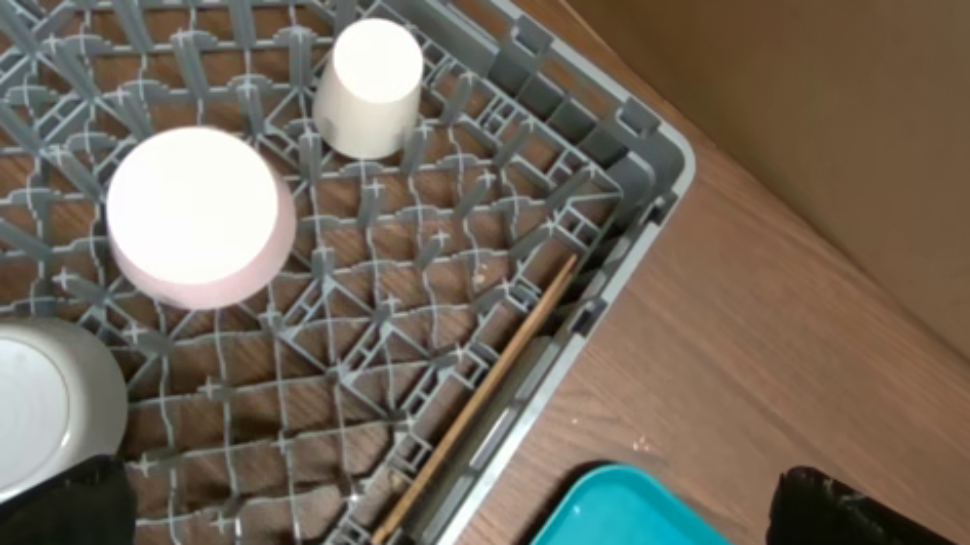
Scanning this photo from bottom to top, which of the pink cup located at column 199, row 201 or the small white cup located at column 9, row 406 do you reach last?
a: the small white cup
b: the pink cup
b

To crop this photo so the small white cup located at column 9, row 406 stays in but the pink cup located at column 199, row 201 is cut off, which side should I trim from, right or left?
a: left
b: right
b

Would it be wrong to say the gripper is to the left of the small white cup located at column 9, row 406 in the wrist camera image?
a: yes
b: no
a

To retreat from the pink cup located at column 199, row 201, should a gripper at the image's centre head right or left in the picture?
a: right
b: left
a

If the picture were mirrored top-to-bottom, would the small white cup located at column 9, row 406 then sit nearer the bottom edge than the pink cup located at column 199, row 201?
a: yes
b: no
b

